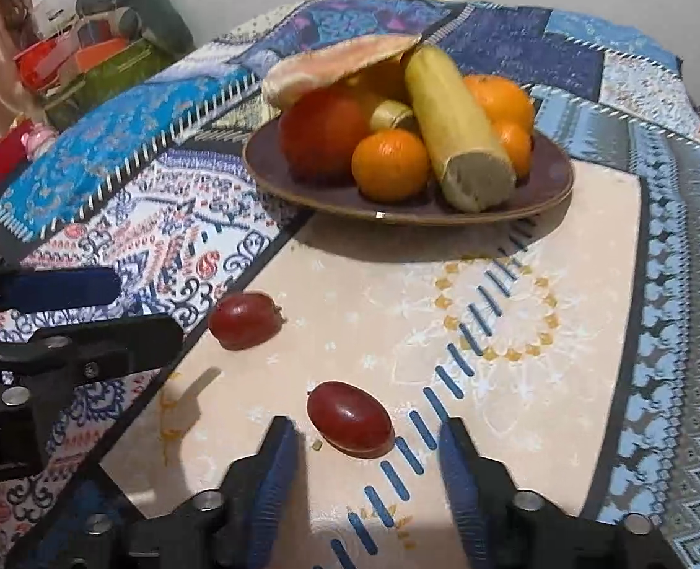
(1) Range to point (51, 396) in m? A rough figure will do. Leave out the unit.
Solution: 0.07
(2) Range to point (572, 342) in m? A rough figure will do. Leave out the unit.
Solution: 0.13
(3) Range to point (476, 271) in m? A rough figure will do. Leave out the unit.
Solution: 0.16
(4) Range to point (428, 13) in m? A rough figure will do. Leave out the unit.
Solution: 0.44
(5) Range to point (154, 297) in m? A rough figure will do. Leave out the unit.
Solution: 0.18
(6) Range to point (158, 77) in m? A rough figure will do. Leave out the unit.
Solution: 0.42
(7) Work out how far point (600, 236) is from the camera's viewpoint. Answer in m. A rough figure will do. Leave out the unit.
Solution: 0.17
